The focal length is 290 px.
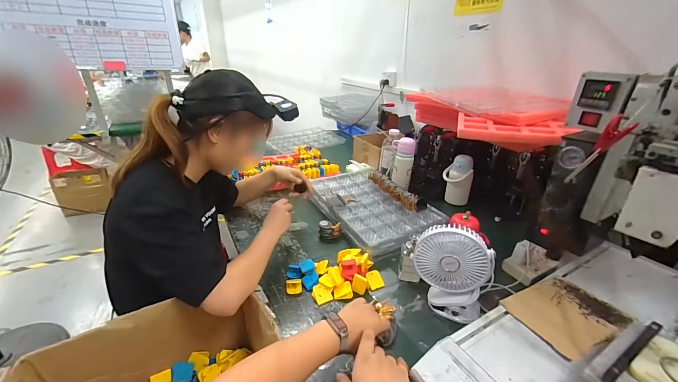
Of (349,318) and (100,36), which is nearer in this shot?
(349,318)

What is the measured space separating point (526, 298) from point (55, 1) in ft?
8.30

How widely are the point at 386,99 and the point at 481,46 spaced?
0.71 metres

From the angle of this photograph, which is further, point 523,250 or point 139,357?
point 523,250

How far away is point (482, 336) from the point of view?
424mm

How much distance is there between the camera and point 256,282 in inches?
24.20

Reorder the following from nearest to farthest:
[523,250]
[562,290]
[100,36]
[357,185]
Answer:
[562,290], [523,250], [357,185], [100,36]

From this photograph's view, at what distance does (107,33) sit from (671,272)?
259.9cm

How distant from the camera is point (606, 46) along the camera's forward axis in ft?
2.65

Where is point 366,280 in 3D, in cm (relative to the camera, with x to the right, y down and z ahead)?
(6.5, 20.9, 68.3)

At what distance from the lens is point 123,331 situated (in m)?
0.57

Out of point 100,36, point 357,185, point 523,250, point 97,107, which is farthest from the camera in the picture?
point 97,107

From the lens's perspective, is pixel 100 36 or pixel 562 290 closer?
pixel 562 290

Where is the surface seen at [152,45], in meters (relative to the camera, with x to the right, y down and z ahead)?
(-1.217, -0.950, 1.908)

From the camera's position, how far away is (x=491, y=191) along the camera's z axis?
1.05 m

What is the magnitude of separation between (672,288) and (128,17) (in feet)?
8.45

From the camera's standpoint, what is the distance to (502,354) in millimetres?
398

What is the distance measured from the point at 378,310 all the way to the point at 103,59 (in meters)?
2.24

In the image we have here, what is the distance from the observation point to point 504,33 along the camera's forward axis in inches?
47.55

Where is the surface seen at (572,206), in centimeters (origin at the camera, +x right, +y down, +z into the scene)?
(46.3, 3.0, 58.1)

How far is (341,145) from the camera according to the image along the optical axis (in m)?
1.80

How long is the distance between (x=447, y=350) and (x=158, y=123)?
2.216 feet

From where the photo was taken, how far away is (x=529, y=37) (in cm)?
110.4
